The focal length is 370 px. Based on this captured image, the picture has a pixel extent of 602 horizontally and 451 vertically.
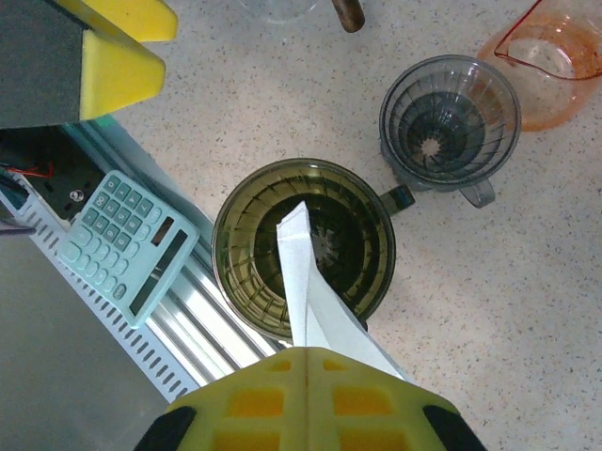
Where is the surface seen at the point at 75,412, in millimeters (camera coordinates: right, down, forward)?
(-261, 211, 420)

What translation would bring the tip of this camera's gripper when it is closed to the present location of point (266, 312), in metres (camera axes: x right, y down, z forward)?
(-0.024, 0.017, 0.136)

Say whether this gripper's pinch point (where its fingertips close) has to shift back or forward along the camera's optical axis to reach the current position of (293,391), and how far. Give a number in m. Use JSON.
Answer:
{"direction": "back", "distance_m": 0.025}

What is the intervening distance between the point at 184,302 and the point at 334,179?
0.860 ft

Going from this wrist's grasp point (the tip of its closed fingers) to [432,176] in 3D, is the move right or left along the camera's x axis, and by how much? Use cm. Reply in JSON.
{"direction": "right", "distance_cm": 10.5}

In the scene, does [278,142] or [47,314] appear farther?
[47,314]

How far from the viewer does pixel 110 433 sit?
0.413 m

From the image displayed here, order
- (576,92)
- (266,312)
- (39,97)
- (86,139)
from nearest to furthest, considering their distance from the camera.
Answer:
(39,97) → (266,312) → (576,92) → (86,139)

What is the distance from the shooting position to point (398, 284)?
1.203ft

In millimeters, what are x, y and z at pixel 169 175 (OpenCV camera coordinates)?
(-148, -60, 409)

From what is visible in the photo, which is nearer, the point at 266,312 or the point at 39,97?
the point at 39,97

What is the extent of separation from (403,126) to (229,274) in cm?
20.2

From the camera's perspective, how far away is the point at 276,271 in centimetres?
25.3

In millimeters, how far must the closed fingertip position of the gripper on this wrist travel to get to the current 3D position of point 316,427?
36

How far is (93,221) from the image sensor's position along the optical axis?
1.312 feet

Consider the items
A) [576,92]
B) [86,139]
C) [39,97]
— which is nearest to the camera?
[39,97]

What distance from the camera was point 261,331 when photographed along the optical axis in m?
0.220

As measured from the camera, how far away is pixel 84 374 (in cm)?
42.0

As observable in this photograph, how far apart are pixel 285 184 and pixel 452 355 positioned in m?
0.254

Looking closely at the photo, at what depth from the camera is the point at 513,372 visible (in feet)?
1.138

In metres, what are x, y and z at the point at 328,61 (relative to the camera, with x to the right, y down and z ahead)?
(0.028, -0.176, 0.385)

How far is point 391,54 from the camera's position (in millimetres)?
375

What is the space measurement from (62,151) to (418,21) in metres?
0.416

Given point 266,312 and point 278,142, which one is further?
point 278,142

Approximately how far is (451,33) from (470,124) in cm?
11.6

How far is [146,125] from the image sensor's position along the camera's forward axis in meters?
0.416

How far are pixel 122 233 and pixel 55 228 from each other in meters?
0.107
